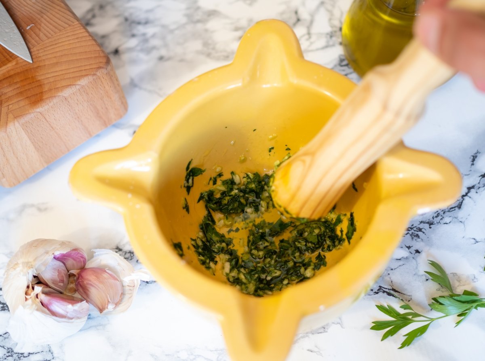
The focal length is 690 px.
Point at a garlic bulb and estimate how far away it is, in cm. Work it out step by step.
Location: (62, 290)
Edges: (7, 304), (145, 271)
Size in pixels = sqrt((145 - 7)**2 + (304 - 271)**2) = 142 px
Actual size ~ 5.9 cm
Distance from the camera = focal length * actual size / size in pixels = 690 * 5.9 / 142 = 28.7 cm
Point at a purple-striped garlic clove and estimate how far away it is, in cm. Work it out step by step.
Location: (63, 305)
Edges: (38, 296), (87, 312)
Size in pixels = sqrt((87 - 38)**2 + (312 - 296)**2) = 52 px
Actual size ~ 2.1 cm
Distance from the camera = focal length * actual size / size in pixels = 690 * 2.1 / 52 = 27.9 cm
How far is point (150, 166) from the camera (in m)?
0.258
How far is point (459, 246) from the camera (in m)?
0.310
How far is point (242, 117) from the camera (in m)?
0.284
